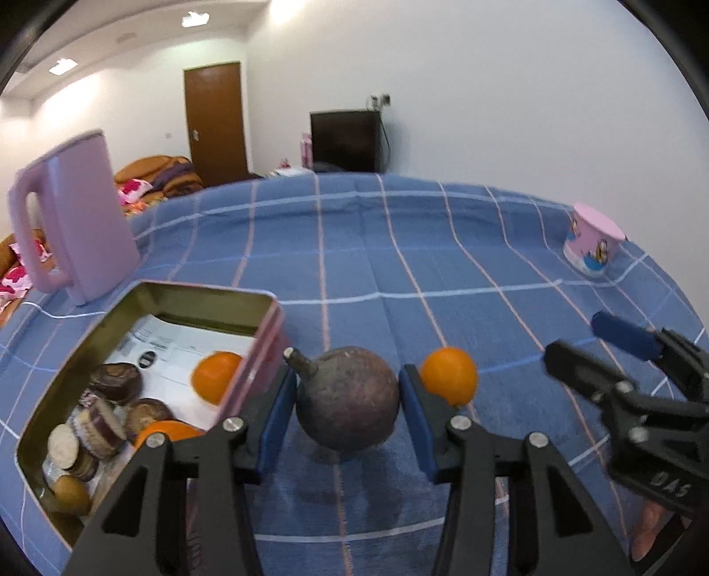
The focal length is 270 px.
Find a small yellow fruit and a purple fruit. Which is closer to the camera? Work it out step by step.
Small yellow fruit: pixel (449, 372), depth ≈ 14.4 cm
Purple fruit: pixel (348, 391), depth ≈ 10.0 cm
Depths: 10.0 < 14.4
Closer to the camera: purple fruit
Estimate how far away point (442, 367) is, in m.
0.147
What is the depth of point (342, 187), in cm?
34.6
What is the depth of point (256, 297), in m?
0.172
